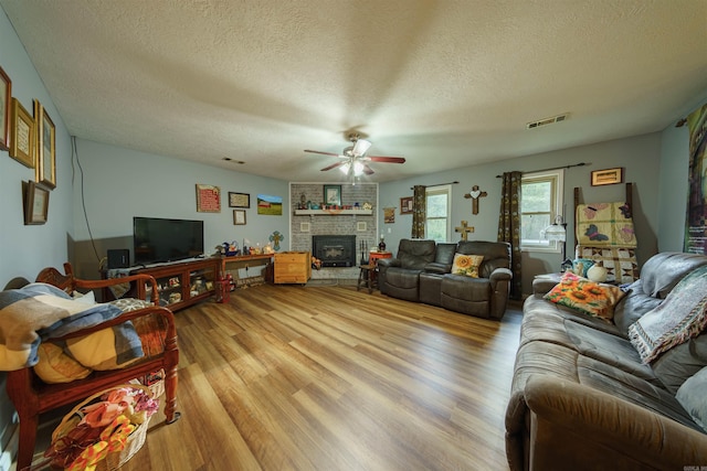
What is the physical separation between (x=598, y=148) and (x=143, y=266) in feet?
20.1

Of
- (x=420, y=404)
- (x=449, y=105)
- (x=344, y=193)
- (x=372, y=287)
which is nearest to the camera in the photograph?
(x=420, y=404)

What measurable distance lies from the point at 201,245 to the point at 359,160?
2.87 meters

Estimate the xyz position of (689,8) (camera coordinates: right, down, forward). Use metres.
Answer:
(1.75, -1.18, 1.14)

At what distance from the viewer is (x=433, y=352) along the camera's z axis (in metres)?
2.07

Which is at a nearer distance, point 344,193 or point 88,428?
point 88,428

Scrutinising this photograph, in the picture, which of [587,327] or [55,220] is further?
[55,220]

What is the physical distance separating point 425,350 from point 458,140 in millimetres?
2547

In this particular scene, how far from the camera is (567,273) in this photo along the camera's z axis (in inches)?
90.4

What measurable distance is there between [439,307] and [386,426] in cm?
224

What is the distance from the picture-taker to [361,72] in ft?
5.24

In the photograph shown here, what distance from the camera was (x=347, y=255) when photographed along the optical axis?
528 centimetres

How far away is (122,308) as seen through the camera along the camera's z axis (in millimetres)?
1687

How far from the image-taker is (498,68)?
5.15 feet

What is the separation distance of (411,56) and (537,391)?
1.89m

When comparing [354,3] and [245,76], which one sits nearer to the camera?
[354,3]

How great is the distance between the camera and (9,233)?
127 cm

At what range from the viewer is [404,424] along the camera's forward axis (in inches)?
51.9

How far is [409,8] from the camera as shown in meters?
1.14

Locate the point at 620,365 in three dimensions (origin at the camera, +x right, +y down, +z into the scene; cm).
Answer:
(144, 70, 119)

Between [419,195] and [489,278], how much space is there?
2.21m

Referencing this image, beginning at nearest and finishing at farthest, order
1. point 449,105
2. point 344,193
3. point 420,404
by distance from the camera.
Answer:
1. point 420,404
2. point 449,105
3. point 344,193

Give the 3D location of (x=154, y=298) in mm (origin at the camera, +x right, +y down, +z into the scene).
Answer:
(-1964, 620, 2164)
